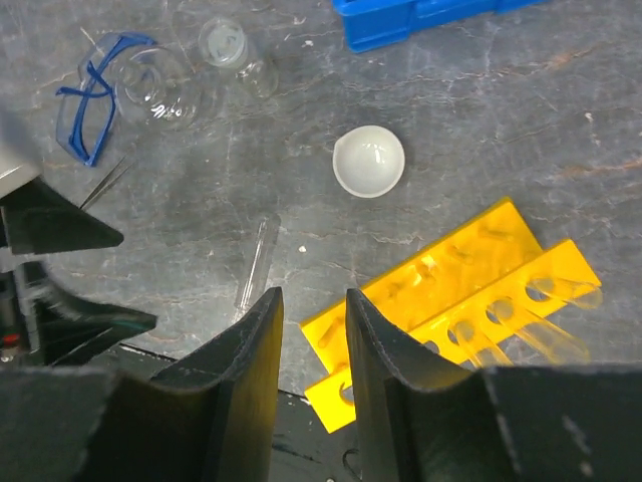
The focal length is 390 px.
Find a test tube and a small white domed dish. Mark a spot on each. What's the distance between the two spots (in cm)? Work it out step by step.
Test tube: pixel (253, 286), depth ≈ 40.8 cm
Small white domed dish: pixel (368, 158), depth ≈ 36.7 cm
Offset across the image ≈ 16.9 cm
Depth offset = 40.8 - 36.7 = 4.1 cm
Straight-line distance = √(offset across the image² + depth offset²) = √(16.9² + 4.1²) = 17.4 cm
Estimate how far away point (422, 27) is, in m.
0.357
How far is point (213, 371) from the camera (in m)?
0.074
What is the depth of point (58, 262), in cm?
44.6
